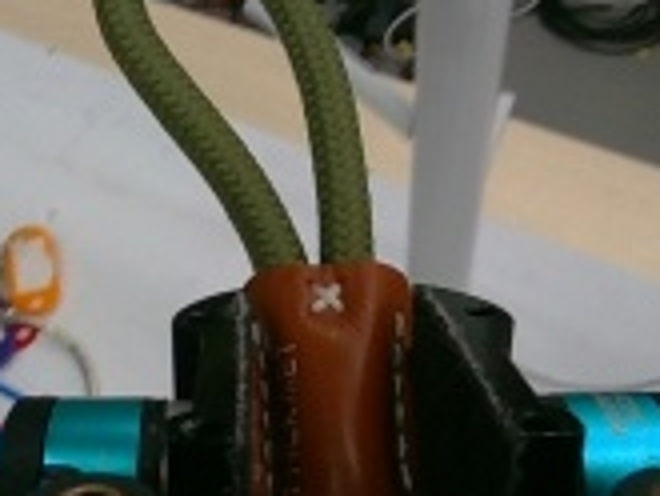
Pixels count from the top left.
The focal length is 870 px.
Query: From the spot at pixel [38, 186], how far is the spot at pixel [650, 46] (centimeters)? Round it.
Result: Roughly 122 cm
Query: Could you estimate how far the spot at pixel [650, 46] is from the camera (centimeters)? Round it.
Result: Roughly 142 cm
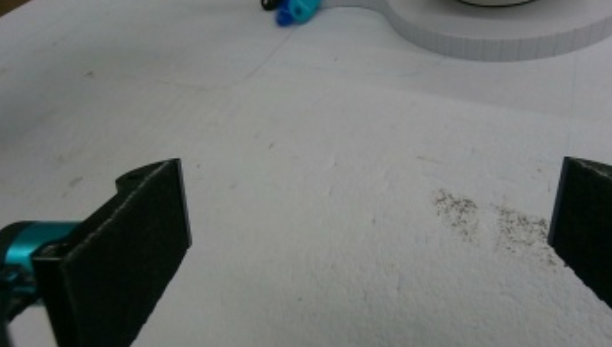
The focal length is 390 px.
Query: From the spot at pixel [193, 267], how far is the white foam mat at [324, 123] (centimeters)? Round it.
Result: Roughly 11 cm
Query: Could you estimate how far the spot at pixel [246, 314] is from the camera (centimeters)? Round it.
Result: Roughly 16 cm
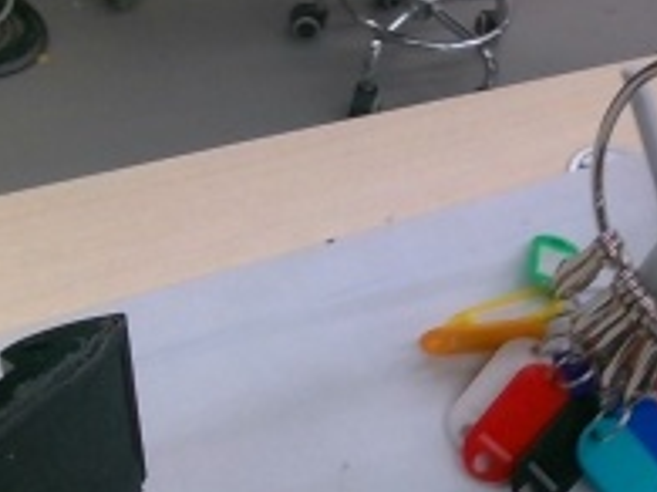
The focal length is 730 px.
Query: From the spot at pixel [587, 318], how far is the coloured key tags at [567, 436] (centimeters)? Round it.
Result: Roughly 4 cm
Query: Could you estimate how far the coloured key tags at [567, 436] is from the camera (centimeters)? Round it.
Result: Roughly 24 cm
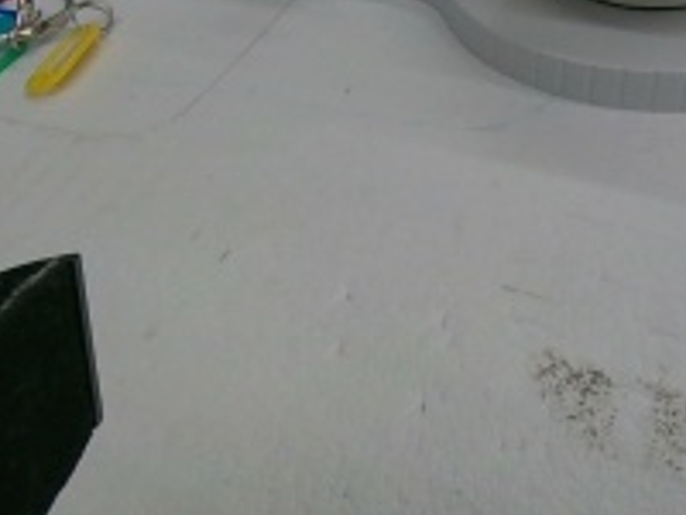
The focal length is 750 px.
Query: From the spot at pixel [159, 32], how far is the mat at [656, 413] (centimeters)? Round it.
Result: Roughly 26 cm
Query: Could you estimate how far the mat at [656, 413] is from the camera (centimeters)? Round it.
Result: Roughly 17 cm
